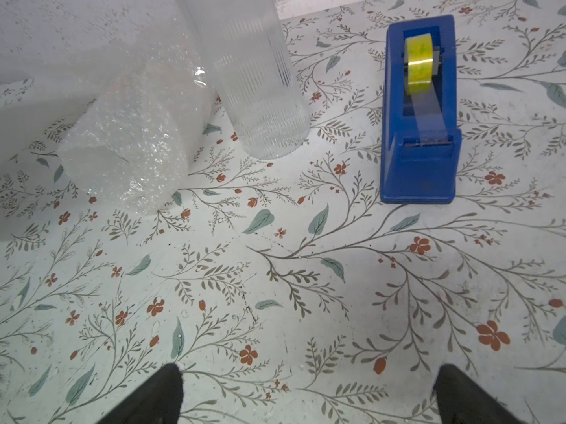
Query: How far forward is the blue tape dispenser, measured from the fingertips along where the gripper points? Tell me briefly.
Result: 133 mm more.
Query: What direction, left or right, puts the gripper in line with the blue tape dispenser? Answer in a sentence.
Result: The answer is right.
Query: Teleop question: on the wrist feed, do I drive up or down to aim at the blue tape dispenser? Answer in a sentence.
Result: Go up.
